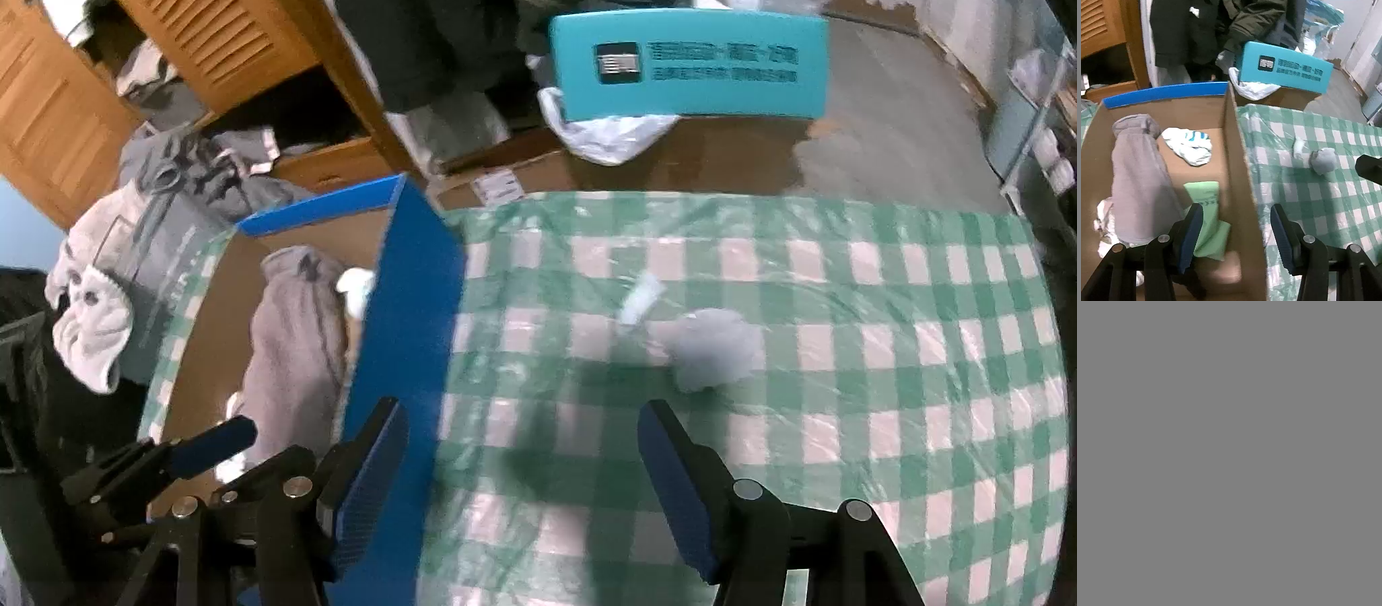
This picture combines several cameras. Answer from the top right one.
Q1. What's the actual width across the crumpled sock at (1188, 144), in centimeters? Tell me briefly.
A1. For the crumpled sock at (1188, 144), the width is 5.0 cm.

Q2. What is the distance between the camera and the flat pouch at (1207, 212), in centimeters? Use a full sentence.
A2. The flat pouch at (1207, 212) has a depth from the camera of 23.3 cm.

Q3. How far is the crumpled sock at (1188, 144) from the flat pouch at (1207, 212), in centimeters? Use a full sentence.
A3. The straight-line distance between the crumpled sock at (1188, 144) and the flat pouch at (1207, 212) is 10.8 cm.

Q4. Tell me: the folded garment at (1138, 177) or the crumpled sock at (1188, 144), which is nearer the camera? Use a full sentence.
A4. Of the folded garment at (1138, 177) and the crumpled sock at (1188, 144), the lower depth value goes to the folded garment.

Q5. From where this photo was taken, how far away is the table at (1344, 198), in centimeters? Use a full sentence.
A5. Seen from the camera, the table at (1344, 198) lies at a depth of 30.3 cm.

